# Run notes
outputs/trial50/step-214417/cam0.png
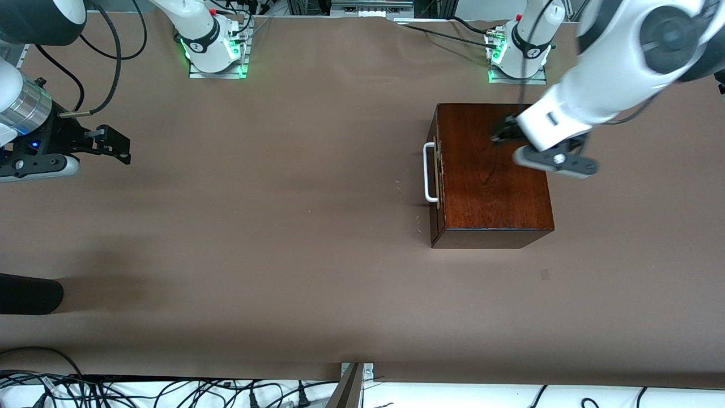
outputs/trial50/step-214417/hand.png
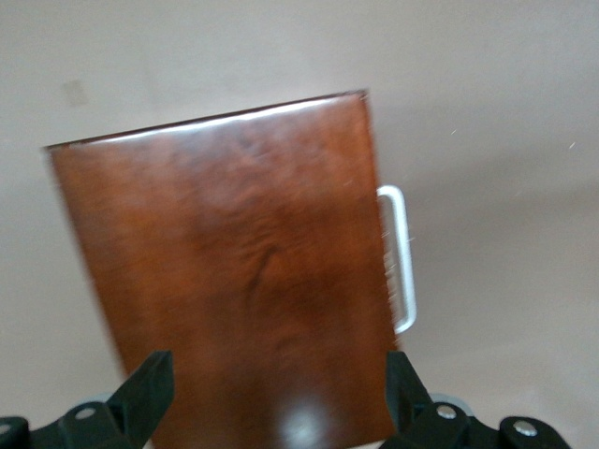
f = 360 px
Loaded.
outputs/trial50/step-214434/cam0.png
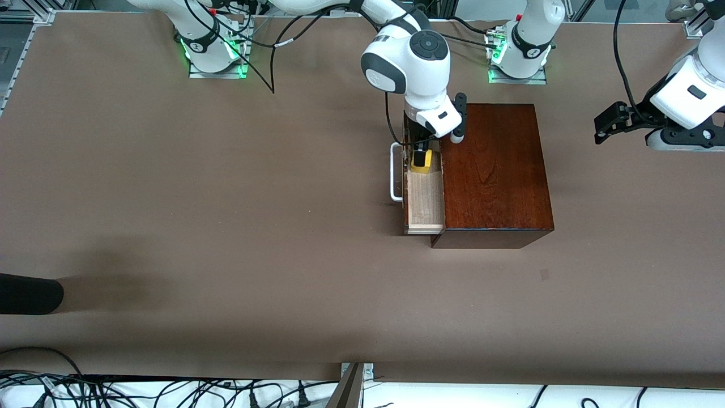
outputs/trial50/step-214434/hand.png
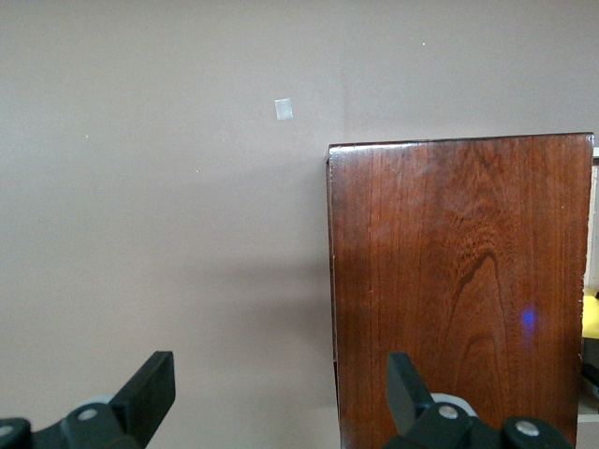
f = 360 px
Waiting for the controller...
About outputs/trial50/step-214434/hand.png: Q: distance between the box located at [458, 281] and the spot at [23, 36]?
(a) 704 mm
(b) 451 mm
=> (a)
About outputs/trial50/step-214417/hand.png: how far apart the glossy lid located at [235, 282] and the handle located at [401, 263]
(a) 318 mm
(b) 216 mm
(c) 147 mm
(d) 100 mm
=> (a)
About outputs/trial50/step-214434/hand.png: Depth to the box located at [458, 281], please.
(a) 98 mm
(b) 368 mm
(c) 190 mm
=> (b)
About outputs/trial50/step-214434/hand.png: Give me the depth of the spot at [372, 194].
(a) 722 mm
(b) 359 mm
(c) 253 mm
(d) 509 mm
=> (b)
